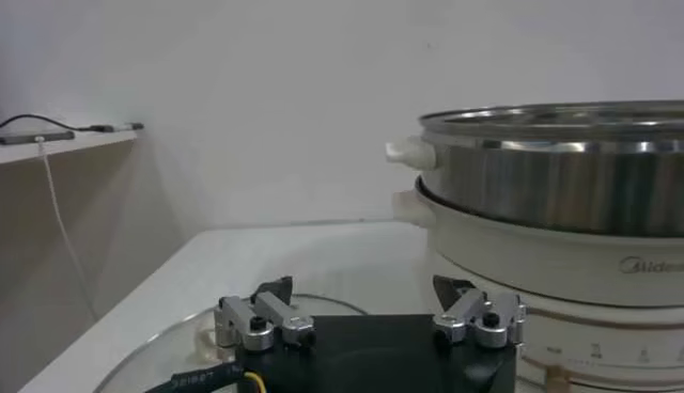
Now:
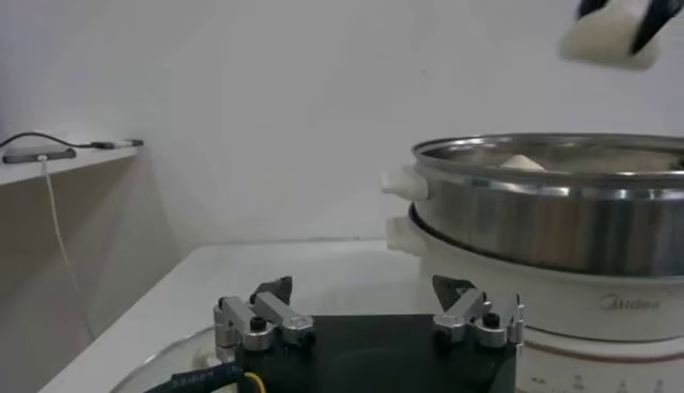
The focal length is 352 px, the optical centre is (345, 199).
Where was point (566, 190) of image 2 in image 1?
[583, 146]
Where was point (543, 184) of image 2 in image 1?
[558, 140]
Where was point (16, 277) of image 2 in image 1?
[21, 264]
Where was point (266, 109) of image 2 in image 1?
[267, 89]
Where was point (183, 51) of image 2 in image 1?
[181, 30]
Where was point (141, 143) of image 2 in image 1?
[141, 127]
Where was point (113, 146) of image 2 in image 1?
[113, 130]
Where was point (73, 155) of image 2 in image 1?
[71, 137]
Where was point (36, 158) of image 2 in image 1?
[34, 139]
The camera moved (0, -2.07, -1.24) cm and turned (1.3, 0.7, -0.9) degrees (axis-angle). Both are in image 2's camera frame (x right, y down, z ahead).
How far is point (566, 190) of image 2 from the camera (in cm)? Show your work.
Match in image 1: (583, 146)
Lens distortion: small
Corrected for the turn = (583, 146) rotated by (-1.3, -0.7, 0.9) degrees = (577, 158)
Parallax in y = 158 - 190 = -32 px
Pixels from centre = 158 - 199 = -41 px
Depth = (focal length · move down - pixels from centre · move ahead) / parallax = (352 · (-2.07) - (-41) · (-1.24)) / (-32) = (-728.64 - 50.84) / (-32) = -779.48 / (-32) = 24.4 cm
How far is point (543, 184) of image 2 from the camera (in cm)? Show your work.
Match in image 1: (558, 140)
Lens distortion: small
Corrected for the turn = (558, 140) rotated by (-1.3, -0.7, 0.9) degrees = (552, 152)
Parallax in y = 152 - 184 = -32 px
Pixels from centre = 152 - 199 = -47 px
Depth = (focal length · move down - pixels from centre · move ahead) / parallax = (352 · (-2.07) - (-47) · (-1.24)) / (-32) = (-728.64 - 58.28) / (-32) = -786.92 / (-32) = 24.6 cm
